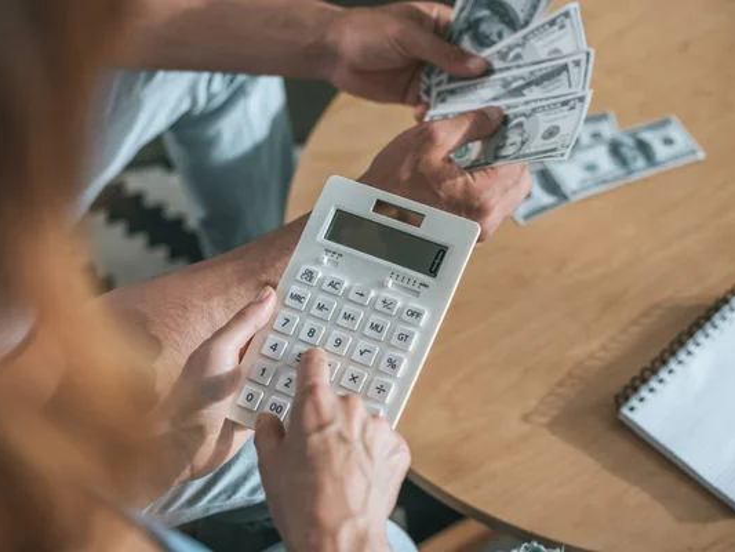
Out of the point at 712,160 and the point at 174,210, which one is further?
the point at 174,210

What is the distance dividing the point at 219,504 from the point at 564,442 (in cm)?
34

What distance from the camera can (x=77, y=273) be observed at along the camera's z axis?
376 millimetres

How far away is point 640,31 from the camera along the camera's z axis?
0.92 metres

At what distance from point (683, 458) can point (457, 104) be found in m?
0.40

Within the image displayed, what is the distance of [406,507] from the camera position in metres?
1.17

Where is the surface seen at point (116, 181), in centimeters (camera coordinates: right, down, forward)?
(-45, -17, 144)

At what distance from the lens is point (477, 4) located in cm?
83

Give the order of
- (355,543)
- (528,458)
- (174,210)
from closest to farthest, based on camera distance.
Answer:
1. (355,543)
2. (528,458)
3. (174,210)

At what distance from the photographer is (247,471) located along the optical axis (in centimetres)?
80

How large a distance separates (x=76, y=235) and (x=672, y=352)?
21.3 inches

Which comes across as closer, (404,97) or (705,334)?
(705,334)

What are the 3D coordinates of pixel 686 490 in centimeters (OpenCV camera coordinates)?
(27, 18, 68)

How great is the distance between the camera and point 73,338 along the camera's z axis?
15.4 inches

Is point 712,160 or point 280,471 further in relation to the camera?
point 712,160

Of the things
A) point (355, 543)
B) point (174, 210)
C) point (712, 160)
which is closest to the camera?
point (355, 543)

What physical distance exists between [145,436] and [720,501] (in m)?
0.49

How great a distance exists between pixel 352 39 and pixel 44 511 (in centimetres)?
62

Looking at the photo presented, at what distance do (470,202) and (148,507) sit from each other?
0.39 metres

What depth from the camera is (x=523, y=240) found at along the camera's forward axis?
804 mm

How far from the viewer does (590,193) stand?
32.5 inches

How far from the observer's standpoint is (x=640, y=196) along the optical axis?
0.82 m

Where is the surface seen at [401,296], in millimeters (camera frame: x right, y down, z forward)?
(28, 16, 636)
